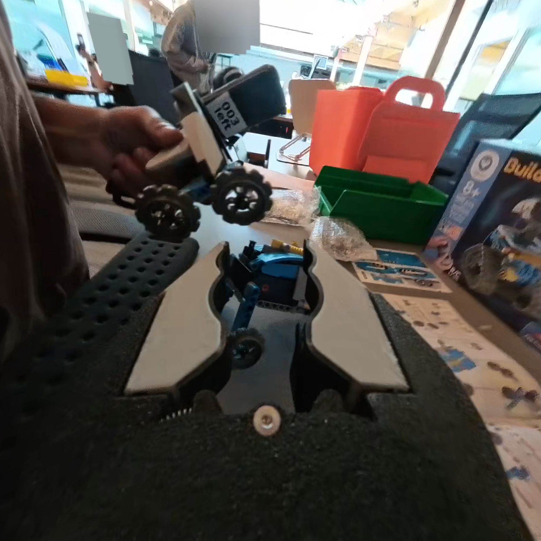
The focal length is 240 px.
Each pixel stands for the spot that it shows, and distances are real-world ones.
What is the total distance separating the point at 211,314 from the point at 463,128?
158.0 cm

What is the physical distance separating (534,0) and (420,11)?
1565mm

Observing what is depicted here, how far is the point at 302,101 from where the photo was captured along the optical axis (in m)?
1.09

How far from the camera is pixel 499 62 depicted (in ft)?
13.18

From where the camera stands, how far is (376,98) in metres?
0.58

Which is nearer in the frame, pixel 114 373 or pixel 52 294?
pixel 114 373

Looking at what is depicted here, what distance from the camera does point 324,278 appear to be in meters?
0.10

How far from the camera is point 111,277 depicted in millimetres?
294

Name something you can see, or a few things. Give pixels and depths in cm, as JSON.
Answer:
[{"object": "printed box", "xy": [510, 228], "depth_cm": 35.7}, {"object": "black perforated rubber track", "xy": [123, 293], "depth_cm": 27.9}, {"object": "green bin", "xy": [380, 204], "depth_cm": 49.2}]

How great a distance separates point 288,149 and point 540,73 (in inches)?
202.83

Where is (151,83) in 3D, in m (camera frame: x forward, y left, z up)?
(1.102, 0.550, 0.869)

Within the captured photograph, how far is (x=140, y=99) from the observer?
3.330 ft

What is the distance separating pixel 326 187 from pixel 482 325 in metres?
0.47

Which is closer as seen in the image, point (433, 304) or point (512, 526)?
point (512, 526)

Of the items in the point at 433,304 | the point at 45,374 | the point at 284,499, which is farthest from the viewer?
the point at 433,304

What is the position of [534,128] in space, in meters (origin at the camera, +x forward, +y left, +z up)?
(3.410, -3.785, 2.039)

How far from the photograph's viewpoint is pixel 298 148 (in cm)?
123.9

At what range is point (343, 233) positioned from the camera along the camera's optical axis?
440 millimetres
